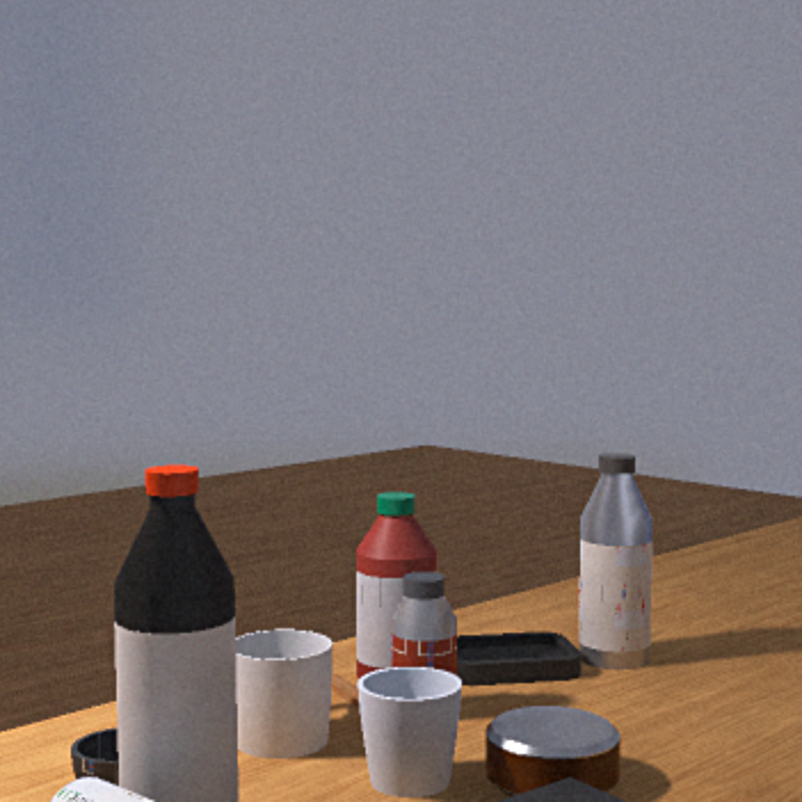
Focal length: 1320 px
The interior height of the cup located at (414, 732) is 5.8cm.
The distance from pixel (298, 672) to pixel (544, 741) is 17.0cm.
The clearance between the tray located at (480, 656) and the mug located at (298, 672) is 12.5cm.
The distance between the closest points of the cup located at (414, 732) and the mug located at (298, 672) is 4.5cm.
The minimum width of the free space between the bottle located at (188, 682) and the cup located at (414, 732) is 8.6cm.
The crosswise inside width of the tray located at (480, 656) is 6.1cm.
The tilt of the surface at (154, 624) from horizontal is 90°.
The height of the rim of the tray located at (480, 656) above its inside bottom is 0.8cm.
